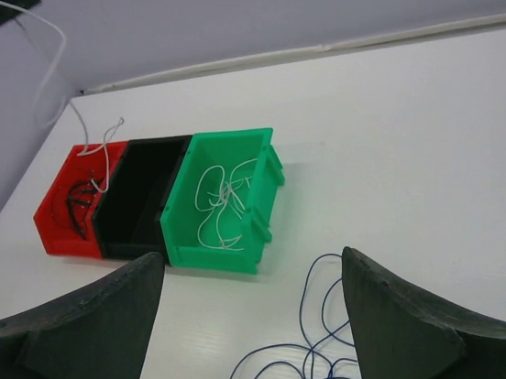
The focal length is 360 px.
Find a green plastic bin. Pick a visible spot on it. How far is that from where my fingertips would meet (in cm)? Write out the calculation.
Where the fingertips would meet: at (251, 259), depth ~ 14.9 cm
Green plastic bin: at (236, 135), depth ~ 47.8 cm
Ahead = object depth - fingertip depth = 47.8 - 14.9 = 32.9 cm
Right of the fingertips ~ -3.2 cm
Down from the fingertips ~ -12.0 cm
Total distance = sqrt(ahead**2 + right**2 + down**2) = sqrt(32.9**2 + (-3.2)**2 + (-12.0)**2) = 35.2 cm
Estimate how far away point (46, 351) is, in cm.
7.0
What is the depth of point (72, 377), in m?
0.08
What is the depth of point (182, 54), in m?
0.74
